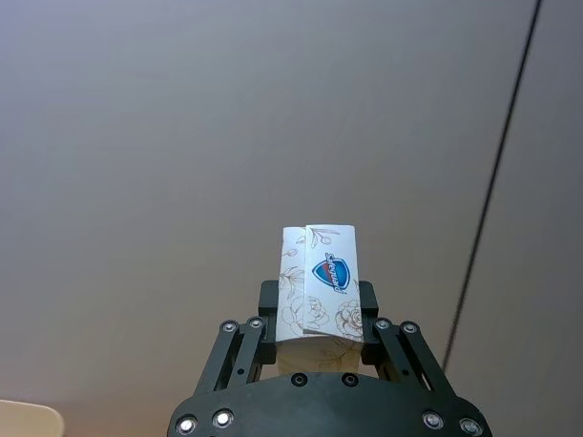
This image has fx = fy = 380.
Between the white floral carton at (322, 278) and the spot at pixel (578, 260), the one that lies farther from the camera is the spot at pixel (578, 260).
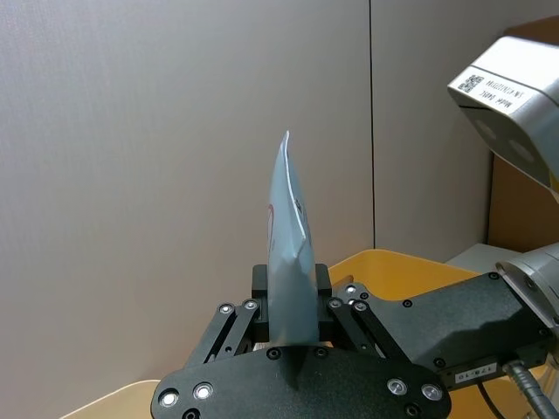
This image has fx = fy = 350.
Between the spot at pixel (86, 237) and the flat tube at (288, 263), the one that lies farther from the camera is the spot at pixel (86, 237).
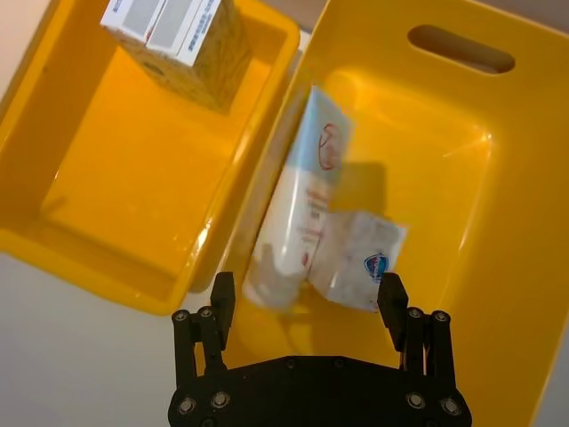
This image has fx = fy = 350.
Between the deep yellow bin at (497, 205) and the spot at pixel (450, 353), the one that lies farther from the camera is the deep yellow bin at (497, 205).
